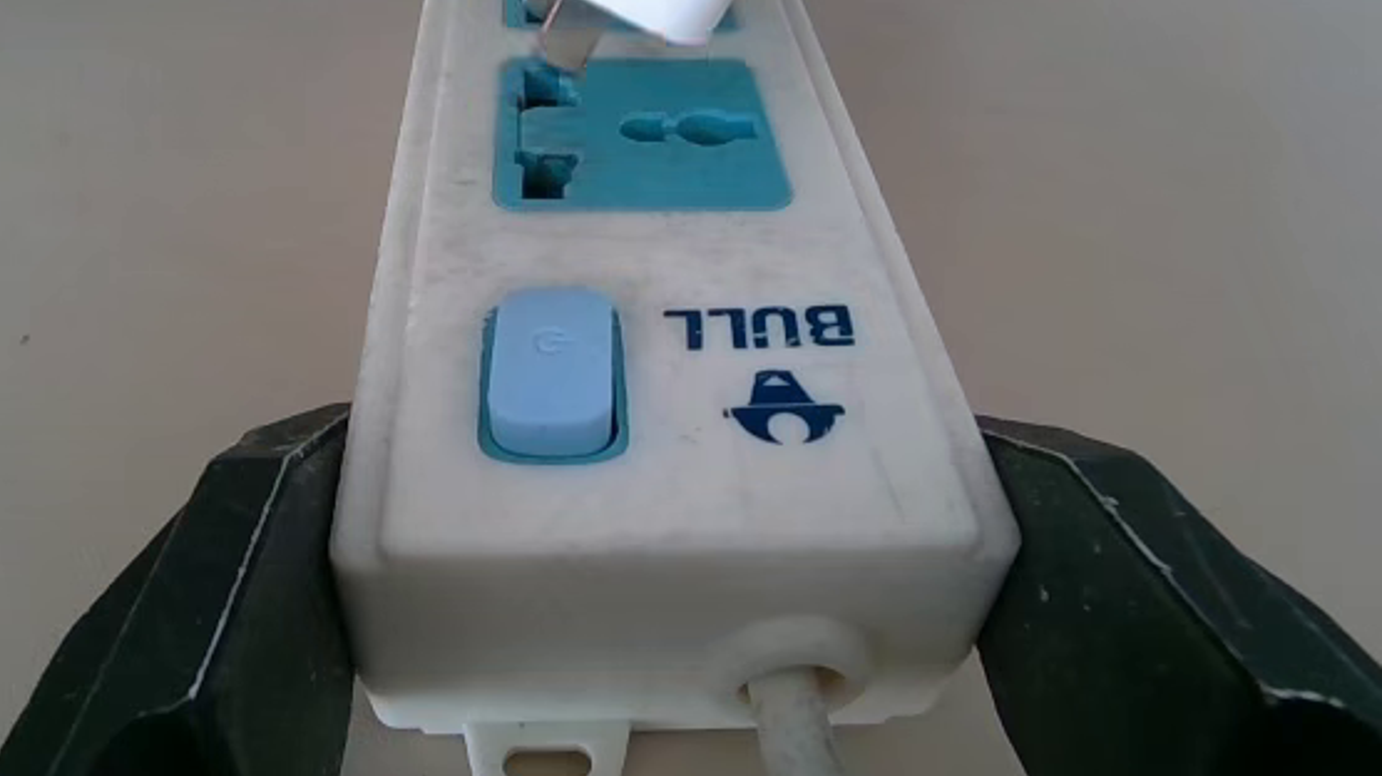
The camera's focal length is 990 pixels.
A gripper closing on the pale blue switch at column 550, row 364 needs an opening of about 10 millimetres.
In the real scene, the power strip at column 667, row 463 and the pale blue switch at column 550, row 364 are separated by 13 millimetres, point to point.
As far as I can tell, the pale blue switch at column 550, row 364 is 83 millimetres from the camera.
Along the camera's viewing axis, the power strip at column 667, row 463 is 80 millimetres out.
